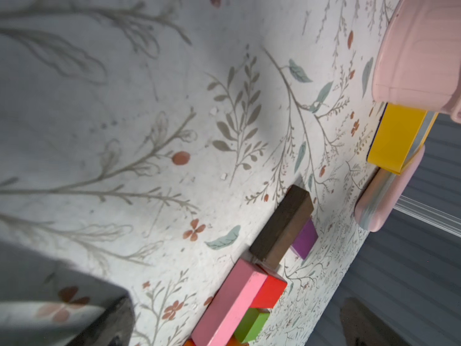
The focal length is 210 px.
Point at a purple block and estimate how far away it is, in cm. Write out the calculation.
Location: (307, 237)
Edges: (297, 254), (314, 227)
Size in pixels = √((314 - 297)² + (254 - 227)²) = 32 px
True size ≈ 3.0 cm
Distance = focal length × true size / size in pixels = 210 × 3.0 / 32 = 19.7 cm
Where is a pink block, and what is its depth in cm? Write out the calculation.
Location: (225, 311)
Edges: (213, 299), (242, 318)
Size in pixels = √((242 - 213)² + (318 - 299)²) = 35 px
True size ≈ 2.6 cm
Distance = focal length × true size / size in pixels = 210 × 2.6 / 35 = 15.6 cm
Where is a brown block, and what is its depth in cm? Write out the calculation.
Location: (273, 241)
Edges: (261, 260), (306, 191)
Size in pixels = √((306 - 261)² + (260 - 191)²) = 82 px
True size ≈ 5.8 cm
Distance = focal length × true size / size in pixels = 210 × 5.8 / 82 = 14.9 cm
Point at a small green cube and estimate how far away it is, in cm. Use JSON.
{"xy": [250, 326], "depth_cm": 18.5}
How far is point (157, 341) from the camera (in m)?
0.124
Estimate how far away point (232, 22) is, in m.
0.078
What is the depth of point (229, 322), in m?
0.147
